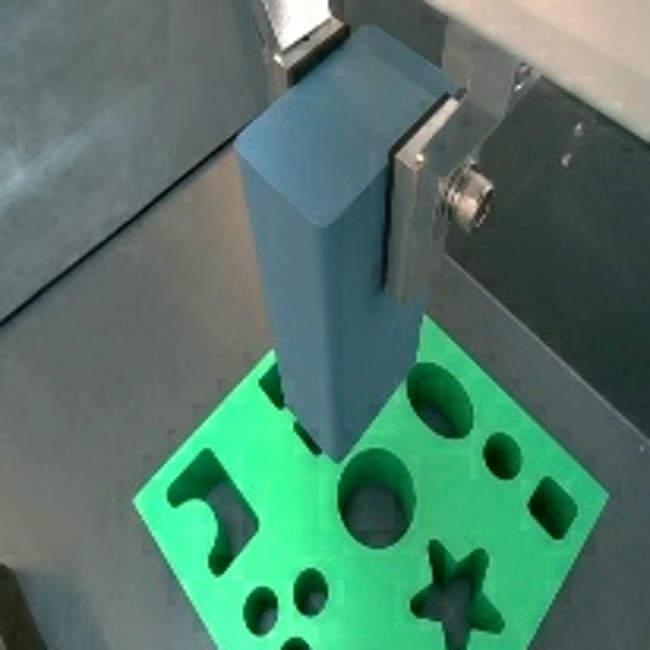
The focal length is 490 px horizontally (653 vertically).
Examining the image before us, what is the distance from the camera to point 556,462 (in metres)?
0.33

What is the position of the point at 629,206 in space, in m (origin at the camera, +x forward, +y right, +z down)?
(0.327, 0.206, -0.060)

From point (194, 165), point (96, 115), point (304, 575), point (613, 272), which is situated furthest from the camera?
point (194, 165)

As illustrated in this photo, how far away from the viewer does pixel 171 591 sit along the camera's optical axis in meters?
0.36

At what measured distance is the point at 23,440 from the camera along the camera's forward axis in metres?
0.41

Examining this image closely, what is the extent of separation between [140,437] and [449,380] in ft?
0.83

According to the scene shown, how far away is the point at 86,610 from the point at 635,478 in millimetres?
421

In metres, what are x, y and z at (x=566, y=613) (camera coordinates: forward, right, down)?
(0.339, 0.170, 0.152)

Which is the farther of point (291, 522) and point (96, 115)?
point (96, 115)

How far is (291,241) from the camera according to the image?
11.8 centimetres

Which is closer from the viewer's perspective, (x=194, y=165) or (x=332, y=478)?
(x=332, y=478)

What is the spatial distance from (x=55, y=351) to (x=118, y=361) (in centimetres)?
6.1

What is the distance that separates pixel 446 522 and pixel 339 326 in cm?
22.5

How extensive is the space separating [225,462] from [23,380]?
0.22m

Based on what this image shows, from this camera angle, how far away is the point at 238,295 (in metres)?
0.47

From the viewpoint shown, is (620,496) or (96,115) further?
(96,115)

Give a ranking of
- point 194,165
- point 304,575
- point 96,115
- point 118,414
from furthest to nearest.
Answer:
1. point 194,165
2. point 96,115
3. point 118,414
4. point 304,575

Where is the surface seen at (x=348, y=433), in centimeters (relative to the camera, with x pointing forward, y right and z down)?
(18.0, 0.9, 3.0)

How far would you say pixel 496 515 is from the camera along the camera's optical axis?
0.32 m

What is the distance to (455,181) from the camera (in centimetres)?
11.4

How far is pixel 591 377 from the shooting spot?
408 mm

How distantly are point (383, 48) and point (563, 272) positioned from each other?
314 mm

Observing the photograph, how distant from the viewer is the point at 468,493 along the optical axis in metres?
0.33
